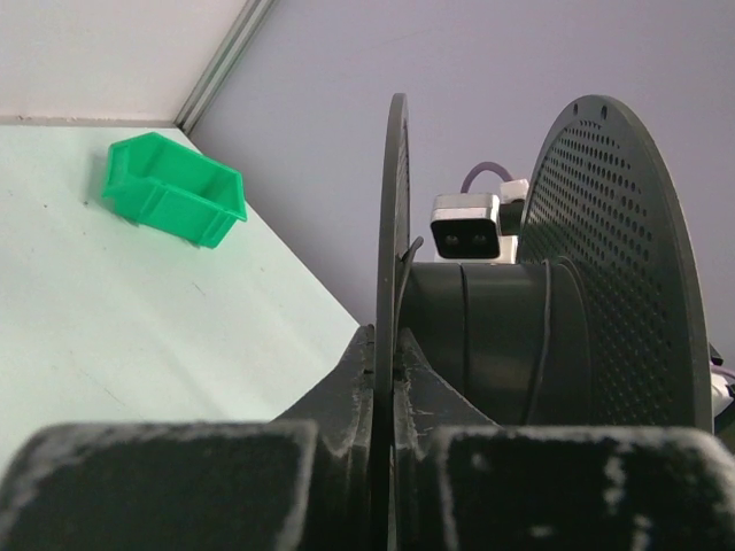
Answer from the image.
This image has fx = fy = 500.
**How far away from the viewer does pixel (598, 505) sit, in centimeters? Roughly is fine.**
3 cm.

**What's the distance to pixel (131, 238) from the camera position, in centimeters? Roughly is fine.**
67 cm.

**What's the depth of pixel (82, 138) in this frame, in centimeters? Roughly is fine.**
74 cm.

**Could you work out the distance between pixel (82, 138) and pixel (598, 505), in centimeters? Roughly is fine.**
86 cm.

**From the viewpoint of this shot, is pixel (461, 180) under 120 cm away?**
Yes.

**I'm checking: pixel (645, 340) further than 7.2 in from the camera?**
No.

